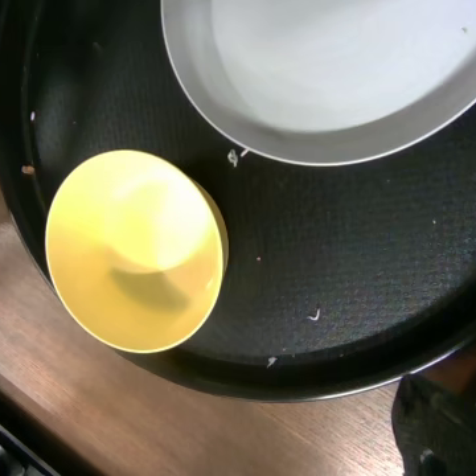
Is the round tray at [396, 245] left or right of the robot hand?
right

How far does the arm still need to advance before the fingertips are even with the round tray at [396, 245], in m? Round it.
0.14m

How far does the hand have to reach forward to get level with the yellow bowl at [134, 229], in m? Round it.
0.20m

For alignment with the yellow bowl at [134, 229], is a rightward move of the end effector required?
no

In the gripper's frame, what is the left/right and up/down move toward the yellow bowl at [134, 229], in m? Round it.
left 0.04m, down 0.05m

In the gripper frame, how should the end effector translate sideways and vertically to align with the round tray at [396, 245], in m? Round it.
right 0.12m, down 0.03m

